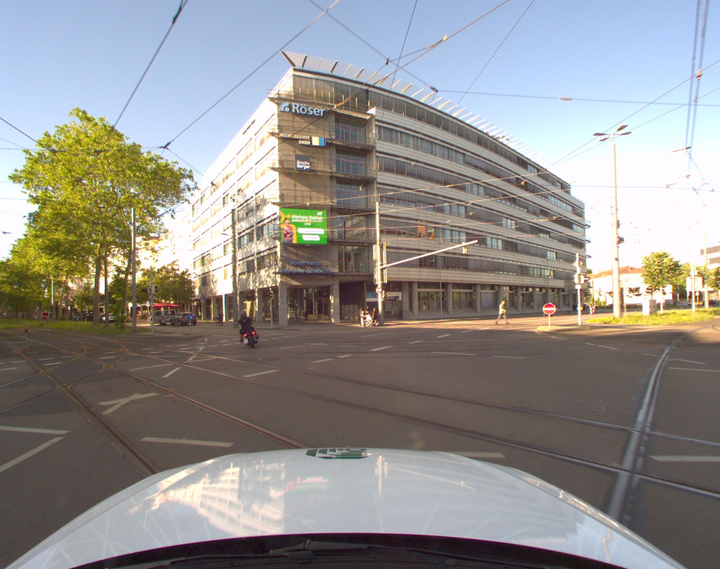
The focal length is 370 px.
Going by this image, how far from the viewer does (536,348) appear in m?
12.5

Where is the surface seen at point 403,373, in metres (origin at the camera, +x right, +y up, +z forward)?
(0.92, -1.90, 8.03)

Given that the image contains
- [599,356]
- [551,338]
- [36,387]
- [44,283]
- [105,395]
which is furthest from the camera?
[44,283]

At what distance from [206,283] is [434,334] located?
157 ft

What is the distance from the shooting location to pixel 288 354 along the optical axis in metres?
11.9

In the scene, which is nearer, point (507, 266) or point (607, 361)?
point (607, 361)

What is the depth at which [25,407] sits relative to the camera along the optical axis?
533 cm

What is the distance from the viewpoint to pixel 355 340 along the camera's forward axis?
54.4 ft

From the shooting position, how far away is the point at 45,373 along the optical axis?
861cm

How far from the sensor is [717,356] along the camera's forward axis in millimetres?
10092

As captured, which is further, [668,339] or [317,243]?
[317,243]

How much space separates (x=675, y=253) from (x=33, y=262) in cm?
7388

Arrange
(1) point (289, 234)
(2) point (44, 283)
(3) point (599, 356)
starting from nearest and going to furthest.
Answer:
(3) point (599, 356) → (1) point (289, 234) → (2) point (44, 283)

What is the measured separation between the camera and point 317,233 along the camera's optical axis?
35.5 m

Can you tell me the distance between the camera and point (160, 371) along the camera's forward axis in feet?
28.5

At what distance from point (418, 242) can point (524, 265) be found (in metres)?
24.5

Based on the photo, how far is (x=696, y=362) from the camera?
9.13m

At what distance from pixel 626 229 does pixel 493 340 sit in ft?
51.3

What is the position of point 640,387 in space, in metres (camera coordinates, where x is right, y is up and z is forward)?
(4.73, -1.73, 6.59)

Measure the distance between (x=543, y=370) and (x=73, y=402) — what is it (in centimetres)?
903

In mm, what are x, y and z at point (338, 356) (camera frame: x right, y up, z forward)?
(-689, -2160, 11160)

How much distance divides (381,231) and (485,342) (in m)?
26.6

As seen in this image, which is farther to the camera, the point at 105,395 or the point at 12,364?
the point at 12,364
